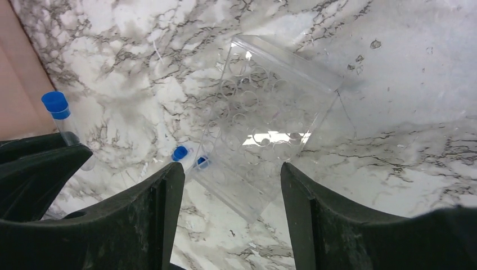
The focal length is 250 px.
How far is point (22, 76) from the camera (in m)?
0.36
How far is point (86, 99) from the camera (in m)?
0.35
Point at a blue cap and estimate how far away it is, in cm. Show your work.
Pixel: (53, 99)
Edge pixels: (50, 92), (63, 118)
Size in the image = √((63 - 50)² + (118 - 92)²) = 29 px
Actual size ≈ 1.8 cm
Distance = focal length · actual size / size in the image = 250 · 1.8 / 29 = 15.5 cm
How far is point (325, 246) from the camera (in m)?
0.07
